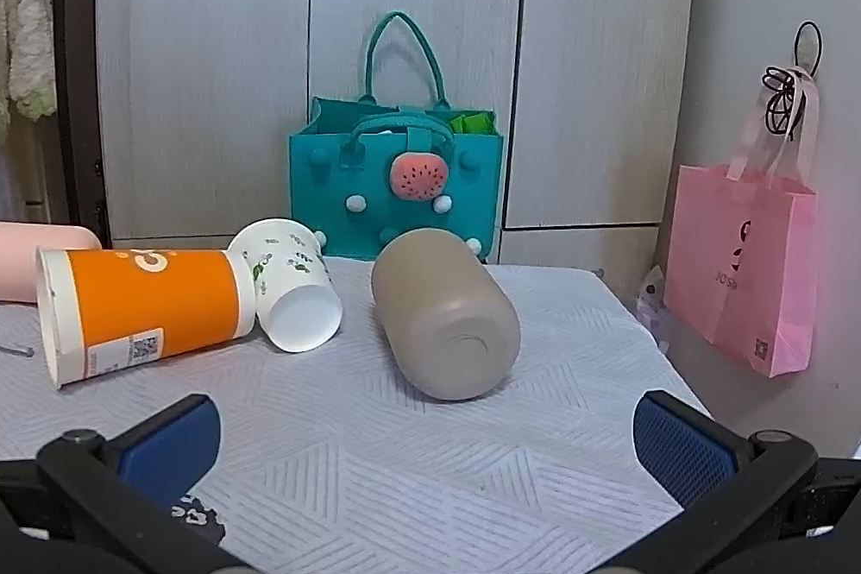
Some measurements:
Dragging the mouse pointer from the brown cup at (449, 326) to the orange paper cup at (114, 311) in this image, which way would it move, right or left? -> Left
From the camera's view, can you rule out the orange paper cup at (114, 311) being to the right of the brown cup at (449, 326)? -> Yes
